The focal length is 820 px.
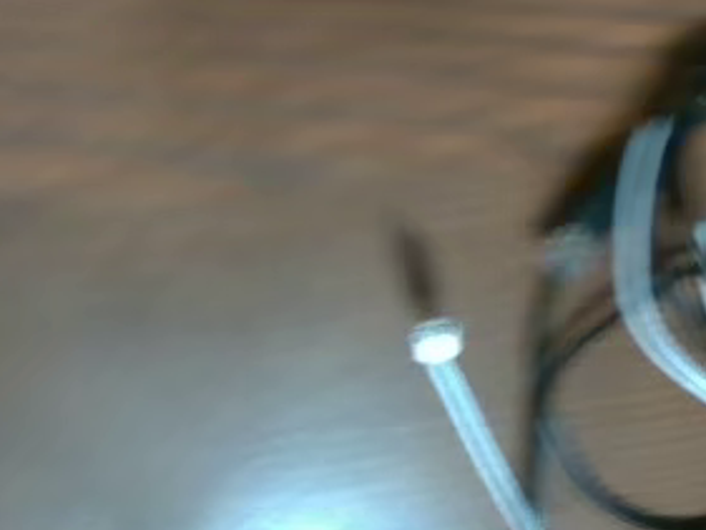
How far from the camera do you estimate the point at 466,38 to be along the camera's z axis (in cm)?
25.2

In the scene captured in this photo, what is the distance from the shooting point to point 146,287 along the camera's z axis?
0.25m

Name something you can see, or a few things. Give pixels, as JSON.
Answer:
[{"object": "white cord", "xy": [486, 448]}]

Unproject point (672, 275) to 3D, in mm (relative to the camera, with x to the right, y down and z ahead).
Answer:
(108, 3, 270)

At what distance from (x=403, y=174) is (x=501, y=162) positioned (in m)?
0.03

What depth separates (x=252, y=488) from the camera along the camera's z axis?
0.842 ft

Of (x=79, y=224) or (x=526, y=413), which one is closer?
(x=79, y=224)

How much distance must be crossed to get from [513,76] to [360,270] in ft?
0.25

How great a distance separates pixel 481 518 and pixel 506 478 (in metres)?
0.02

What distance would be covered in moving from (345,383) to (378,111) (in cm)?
8.4

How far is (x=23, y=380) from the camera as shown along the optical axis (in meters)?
0.24

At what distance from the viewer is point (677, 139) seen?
0.866 ft

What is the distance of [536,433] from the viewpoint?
269 millimetres

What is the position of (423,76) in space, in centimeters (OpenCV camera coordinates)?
(2.2, -5.7, 25.2)

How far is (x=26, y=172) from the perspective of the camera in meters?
0.24

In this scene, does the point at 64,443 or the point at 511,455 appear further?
the point at 511,455

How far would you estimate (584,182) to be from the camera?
26.2 centimetres
